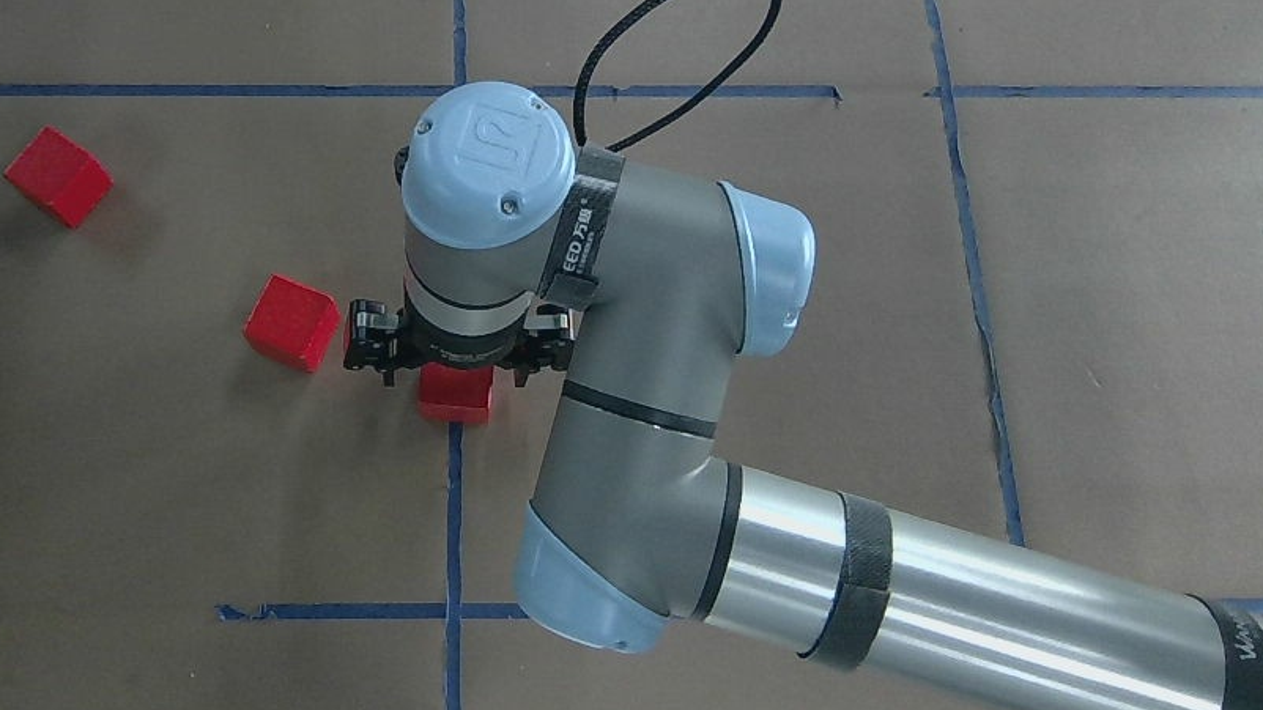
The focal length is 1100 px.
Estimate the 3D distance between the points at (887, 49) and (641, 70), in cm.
20.9
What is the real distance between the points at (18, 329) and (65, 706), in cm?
26.7
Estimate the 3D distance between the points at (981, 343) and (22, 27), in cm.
80.1
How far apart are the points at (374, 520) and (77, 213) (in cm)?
32.8
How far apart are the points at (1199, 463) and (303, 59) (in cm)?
74.1
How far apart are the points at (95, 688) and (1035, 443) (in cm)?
67.9
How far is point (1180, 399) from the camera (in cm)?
81.7
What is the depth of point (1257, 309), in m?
0.83
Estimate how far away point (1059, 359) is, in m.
0.82
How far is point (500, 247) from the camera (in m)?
0.51
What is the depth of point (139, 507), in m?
0.78
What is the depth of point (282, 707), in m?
0.73
